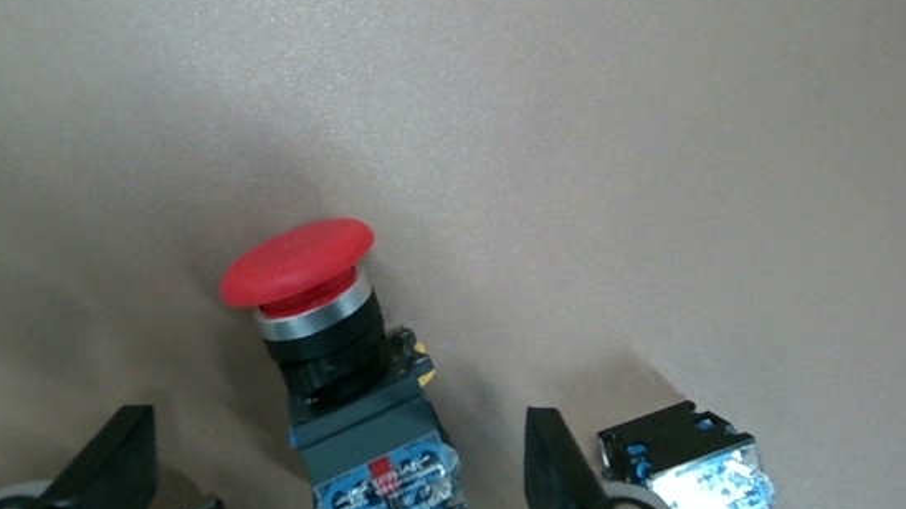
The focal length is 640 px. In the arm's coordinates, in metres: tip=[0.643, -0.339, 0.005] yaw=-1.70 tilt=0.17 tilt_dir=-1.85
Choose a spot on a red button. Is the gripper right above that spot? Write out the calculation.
Red button: at (301, 268)
Where the gripper would land: (341, 422)
Gap right in the image ~ -0.009 m
Gap up in the image ~ 0.044 m
Image right, in the arm's axes = (cos(yaw), sin(yaw)) = (cos(-1.70), sin(-1.70)) = (-0.129, -0.992)
Image up, in the arm's axes = (-sin(yaw), cos(yaw)) = (0.992, -0.129)
Move = gap right * image right + gap up * image up = -0.009 * (-0.129, -0.992) + 0.044 * (0.992, -0.129) = (0.045, 0.003) m
Target = tip + move = (0.643, -0.339) + (0.045, 0.003) = (0.688, -0.336) m
Distance to move = sqrt(0.045**2 + 0.003**2) = 0.045 m
Lined up (within 0.02 m)? 0.045 >= 0.02, so no
